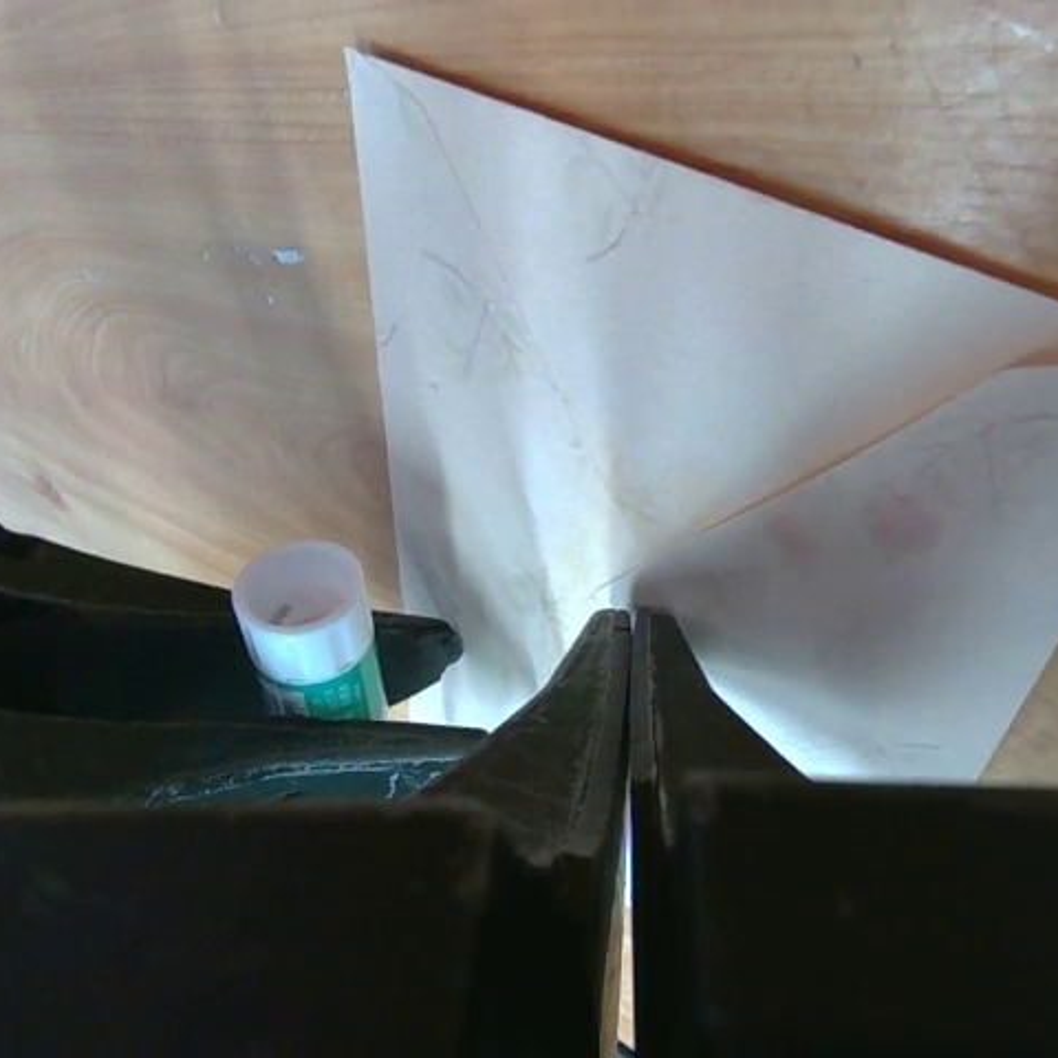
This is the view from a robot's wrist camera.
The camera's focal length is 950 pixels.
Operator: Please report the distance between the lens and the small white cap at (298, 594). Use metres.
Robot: Close to 0.143 m.
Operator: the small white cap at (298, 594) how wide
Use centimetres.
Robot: 1.8 cm
